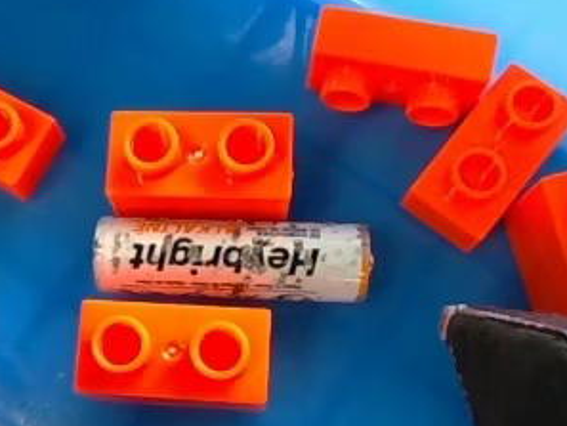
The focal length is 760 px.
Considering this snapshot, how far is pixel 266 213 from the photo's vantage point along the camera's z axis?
0.443 ft

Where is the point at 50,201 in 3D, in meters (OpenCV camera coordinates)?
(-0.045, -0.002, 0.144)

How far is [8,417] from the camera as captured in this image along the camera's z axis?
0.130 m

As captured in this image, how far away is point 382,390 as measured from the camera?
13.5 cm

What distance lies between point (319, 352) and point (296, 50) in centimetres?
6.0

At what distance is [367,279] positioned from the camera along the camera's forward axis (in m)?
0.135

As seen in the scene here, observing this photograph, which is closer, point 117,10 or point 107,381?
point 107,381

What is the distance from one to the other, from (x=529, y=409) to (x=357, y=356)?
5.2cm

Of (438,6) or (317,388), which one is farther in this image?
(438,6)

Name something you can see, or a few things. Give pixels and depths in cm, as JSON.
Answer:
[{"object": "battery", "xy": [231, 260], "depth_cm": 13.2}]

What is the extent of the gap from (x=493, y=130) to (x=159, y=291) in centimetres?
6.5

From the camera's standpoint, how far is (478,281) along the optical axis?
143mm

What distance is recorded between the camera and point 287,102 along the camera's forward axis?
6.01 inches

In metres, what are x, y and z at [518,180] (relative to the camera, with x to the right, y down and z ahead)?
(0.040, -0.005, 0.140)

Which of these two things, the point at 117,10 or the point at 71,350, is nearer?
the point at 71,350

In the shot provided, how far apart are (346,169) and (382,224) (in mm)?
13

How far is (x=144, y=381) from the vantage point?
0.120 m

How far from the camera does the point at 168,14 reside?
0.157 meters
